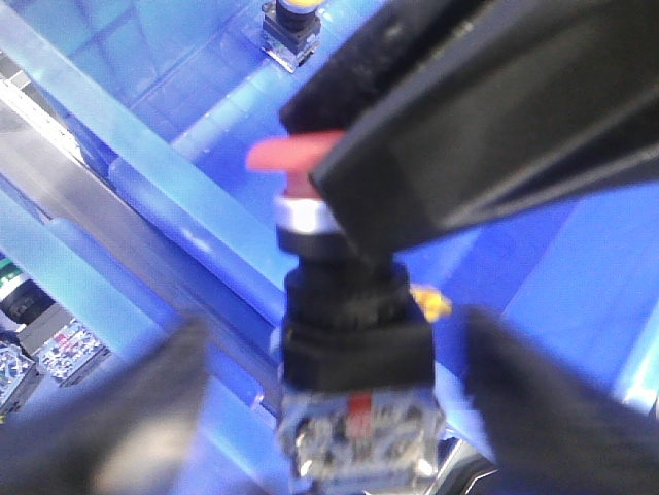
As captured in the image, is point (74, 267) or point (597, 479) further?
point (74, 267)

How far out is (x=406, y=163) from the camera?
80mm

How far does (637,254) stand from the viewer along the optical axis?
0.240m

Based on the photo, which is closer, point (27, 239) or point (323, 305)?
point (323, 305)

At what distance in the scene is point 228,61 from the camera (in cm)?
38.9

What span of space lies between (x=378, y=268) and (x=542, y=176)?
3.6cm

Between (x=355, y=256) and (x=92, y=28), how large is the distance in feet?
0.813

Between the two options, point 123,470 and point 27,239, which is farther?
point 27,239

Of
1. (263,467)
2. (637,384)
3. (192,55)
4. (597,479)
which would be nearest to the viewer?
(597,479)

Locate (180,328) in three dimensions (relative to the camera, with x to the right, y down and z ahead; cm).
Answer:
(-3.0, 2.1, 10.1)

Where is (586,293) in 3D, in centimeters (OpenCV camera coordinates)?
(12.9, 3.5, 25.7)

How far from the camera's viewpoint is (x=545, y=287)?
0.316 meters

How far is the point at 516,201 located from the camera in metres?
0.085

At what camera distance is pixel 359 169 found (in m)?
0.083

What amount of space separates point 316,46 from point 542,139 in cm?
34.2

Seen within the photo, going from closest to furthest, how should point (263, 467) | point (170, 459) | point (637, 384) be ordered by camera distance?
point (170, 459) < point (263, 467) < point (637, 384)

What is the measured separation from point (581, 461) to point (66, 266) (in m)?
0.163

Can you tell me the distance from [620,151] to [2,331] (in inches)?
12.43

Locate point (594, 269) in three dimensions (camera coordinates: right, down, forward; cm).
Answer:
(14.0, 2.4, 27.0)

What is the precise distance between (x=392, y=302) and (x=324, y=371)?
0.019 meters

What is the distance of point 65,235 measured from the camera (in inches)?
7.33

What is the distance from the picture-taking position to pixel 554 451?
77 millimetres

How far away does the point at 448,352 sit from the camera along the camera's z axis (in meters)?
0.326
